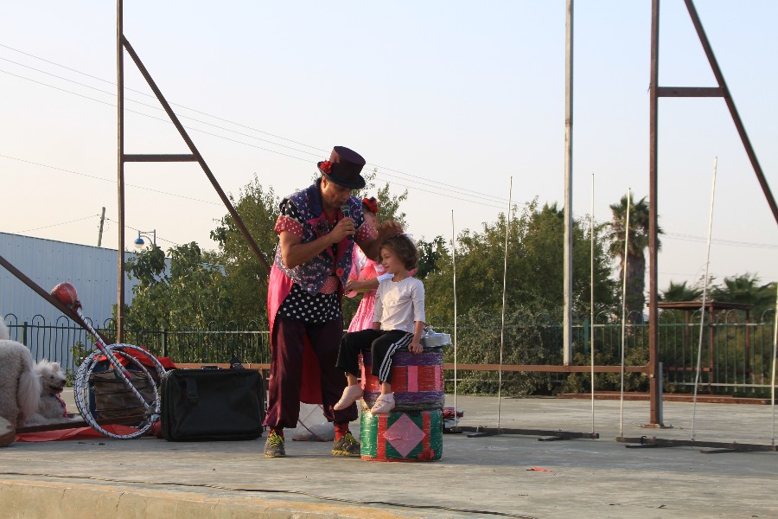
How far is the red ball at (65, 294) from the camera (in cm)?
1457.7
